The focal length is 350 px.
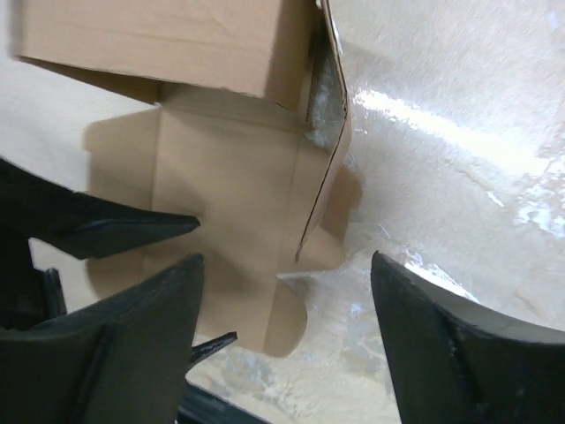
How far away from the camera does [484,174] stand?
0.206 metres

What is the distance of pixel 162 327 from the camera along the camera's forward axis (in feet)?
0.327

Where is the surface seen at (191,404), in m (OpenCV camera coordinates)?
(-0.082, 0.155, 0.286)

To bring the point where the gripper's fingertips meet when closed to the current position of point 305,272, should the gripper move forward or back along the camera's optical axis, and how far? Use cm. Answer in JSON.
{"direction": "forward", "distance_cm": 9.3}

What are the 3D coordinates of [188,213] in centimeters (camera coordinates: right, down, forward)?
(-7.3, -0.3, 25.1)

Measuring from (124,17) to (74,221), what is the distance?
95 mm

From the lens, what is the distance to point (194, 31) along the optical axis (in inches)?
4.93

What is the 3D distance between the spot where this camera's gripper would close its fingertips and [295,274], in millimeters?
98

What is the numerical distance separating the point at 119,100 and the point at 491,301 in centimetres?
28.6

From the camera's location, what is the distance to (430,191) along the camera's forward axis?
0.214 meters

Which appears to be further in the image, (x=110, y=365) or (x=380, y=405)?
(x=380, y=405)

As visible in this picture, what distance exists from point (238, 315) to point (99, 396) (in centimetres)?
19.7

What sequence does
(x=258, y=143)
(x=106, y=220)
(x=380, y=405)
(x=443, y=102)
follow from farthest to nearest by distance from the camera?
(x=380, y=405) > (x=258, y=143) > (x=443, y=102) > (x=106, y=220)

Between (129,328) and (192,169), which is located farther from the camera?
(192,169)

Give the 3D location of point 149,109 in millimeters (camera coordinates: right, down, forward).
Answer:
(-97, -75, 240)

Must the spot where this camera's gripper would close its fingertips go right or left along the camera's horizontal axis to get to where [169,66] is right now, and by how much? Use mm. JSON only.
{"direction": "left", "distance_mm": 44}

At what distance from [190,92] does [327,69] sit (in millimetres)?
92

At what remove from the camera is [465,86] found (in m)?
0.198

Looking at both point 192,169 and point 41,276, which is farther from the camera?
point 192,169

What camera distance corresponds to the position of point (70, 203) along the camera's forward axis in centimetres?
16.7

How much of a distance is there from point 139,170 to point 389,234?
182 millimetres

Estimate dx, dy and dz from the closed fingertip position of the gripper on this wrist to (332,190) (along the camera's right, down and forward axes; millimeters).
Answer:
(29, -35, 77)

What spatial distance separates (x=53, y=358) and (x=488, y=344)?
0.072m

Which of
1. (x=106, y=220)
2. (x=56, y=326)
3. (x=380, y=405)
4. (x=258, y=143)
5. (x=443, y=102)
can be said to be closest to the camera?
(x=56, y=326)

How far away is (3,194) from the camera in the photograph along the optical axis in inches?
5.44

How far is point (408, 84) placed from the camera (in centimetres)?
20.4

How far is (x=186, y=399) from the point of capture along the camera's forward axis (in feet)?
0.939
